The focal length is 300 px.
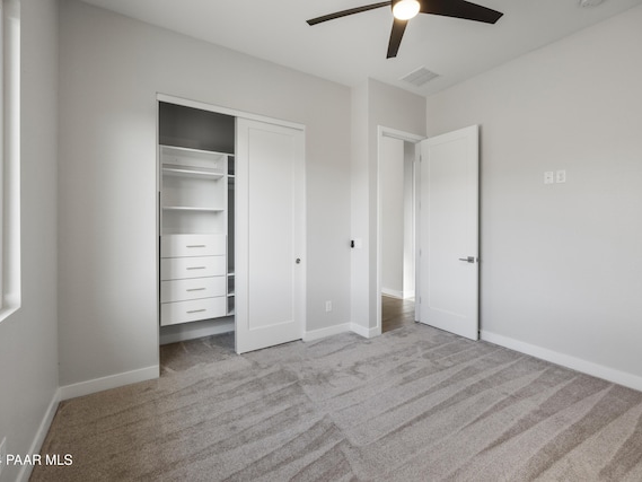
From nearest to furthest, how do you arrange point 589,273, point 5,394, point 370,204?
point 5,394 → point 589,273 → point 370,204

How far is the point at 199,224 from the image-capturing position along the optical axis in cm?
343

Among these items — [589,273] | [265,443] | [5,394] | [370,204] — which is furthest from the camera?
[370,204]

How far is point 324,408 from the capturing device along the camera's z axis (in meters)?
2.07

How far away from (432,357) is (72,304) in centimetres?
302

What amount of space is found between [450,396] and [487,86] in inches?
122

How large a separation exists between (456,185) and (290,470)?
10.3ft

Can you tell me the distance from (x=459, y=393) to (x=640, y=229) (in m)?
1.85

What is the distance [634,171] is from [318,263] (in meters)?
2.78

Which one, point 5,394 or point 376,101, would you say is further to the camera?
point 376,101

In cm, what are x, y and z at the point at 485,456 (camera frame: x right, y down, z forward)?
(89, 116, 163)

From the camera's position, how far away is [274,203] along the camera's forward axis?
311 centimetres

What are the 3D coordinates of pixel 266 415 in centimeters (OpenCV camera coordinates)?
(-36, 115, 198)

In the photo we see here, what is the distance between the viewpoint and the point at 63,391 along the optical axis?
216cm

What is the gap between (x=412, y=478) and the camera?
1491 mm

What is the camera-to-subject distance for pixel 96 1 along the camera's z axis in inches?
87.3

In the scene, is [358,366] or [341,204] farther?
[341,204]

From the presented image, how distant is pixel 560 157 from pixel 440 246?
1425 mm

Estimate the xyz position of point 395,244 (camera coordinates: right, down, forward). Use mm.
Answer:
(1384, 61, 5587)

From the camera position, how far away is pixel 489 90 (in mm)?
3227

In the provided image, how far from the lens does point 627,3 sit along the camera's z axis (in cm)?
224

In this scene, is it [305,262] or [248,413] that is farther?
[305,262]

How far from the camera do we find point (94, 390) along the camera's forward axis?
2262 mm
